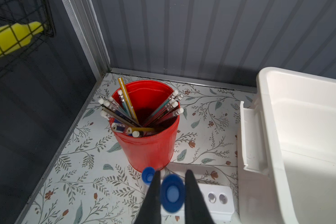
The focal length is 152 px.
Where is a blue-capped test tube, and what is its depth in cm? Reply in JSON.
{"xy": [172, 192], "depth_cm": 7.4}
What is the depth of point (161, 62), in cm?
48.8
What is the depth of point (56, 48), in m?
0.339
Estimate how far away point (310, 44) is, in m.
0.381
